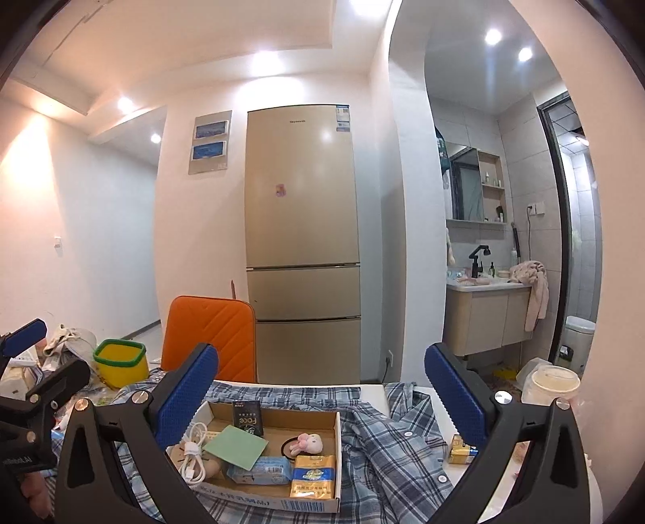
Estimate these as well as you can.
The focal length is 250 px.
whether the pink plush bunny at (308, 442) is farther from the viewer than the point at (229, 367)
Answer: no
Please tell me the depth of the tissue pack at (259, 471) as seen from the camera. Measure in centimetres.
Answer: The camera is 23.7 cm from the tissue pack at (259, 471).
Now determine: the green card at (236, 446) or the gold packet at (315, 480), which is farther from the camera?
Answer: Looks like the green card.
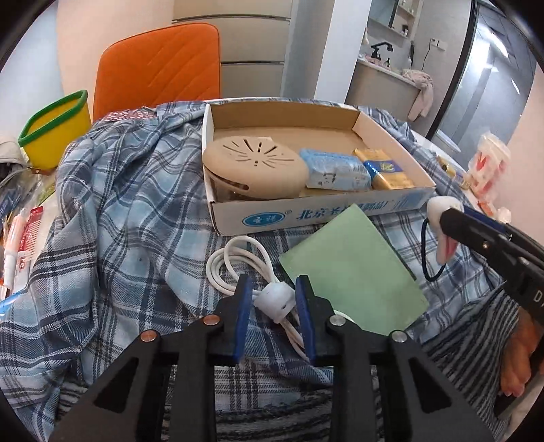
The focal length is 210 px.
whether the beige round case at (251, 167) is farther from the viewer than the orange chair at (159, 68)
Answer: no
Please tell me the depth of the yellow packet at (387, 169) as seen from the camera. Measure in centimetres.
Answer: The camera is 21.7 cm from the yellow packet at (387, 169).
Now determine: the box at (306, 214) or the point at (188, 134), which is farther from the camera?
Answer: Looks like the point at (188, 134).
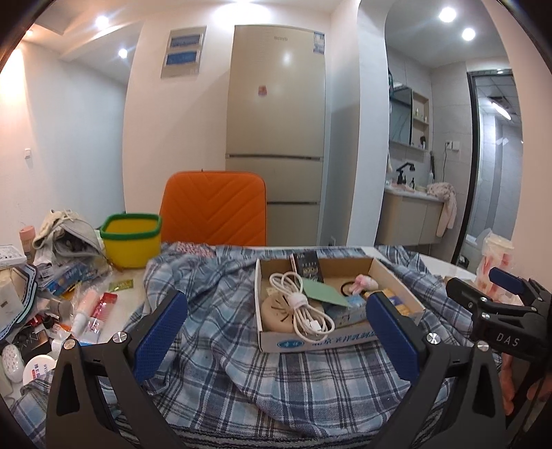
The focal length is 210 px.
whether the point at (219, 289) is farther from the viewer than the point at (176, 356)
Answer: yes
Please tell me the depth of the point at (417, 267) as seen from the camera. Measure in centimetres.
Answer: The camera is 41.9 cm from the point at (417, 267).
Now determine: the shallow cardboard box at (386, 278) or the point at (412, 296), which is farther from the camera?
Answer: Looks like the shallow cardboard box at (386, 278).
